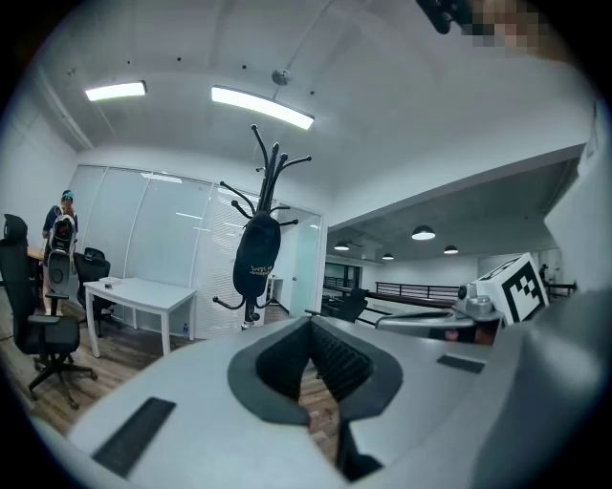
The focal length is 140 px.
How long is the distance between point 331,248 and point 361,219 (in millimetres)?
3066

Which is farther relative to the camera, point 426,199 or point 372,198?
point 372,198

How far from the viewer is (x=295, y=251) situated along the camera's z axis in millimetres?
3361

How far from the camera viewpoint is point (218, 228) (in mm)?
1937

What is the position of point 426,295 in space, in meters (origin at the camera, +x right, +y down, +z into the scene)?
(4.700, 2.005, 4.541)

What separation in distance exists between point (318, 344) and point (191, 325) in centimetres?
243.1

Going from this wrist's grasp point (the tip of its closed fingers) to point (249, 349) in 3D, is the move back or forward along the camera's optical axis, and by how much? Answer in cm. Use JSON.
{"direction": "back", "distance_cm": 4.9}

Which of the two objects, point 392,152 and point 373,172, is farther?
point 373,172

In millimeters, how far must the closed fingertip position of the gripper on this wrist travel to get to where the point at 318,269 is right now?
2528

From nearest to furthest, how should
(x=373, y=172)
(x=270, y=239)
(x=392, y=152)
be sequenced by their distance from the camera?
(x=270, y=239) → (x=392, y=152) → (x=373, y=172)

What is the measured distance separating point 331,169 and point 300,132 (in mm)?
993

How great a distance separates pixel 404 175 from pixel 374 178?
1.719ft

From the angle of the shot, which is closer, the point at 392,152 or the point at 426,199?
the point at 426,199

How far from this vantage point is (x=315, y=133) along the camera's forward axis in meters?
2.111

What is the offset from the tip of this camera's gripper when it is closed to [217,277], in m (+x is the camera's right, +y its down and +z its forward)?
(-1.280, 0.417, 1.745)

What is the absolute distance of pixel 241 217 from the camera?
83.05 inches

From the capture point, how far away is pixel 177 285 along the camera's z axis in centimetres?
158.1

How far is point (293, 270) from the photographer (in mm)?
3352

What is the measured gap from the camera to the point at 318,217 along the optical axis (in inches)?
109.65

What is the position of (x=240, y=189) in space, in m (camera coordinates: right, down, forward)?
(-1.079, -0.909, 2.164)

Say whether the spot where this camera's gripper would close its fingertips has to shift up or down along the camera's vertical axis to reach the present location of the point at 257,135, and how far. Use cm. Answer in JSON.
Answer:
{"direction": "up", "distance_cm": 46.8}

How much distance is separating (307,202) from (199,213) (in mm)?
1840

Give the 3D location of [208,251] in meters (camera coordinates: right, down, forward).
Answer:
(-1.397, 0.100, 1.843)

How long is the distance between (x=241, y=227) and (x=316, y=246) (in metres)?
1.357

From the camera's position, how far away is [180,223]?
66.96 inches

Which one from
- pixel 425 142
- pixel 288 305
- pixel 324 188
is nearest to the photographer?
pixel 425 142

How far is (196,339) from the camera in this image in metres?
1.572
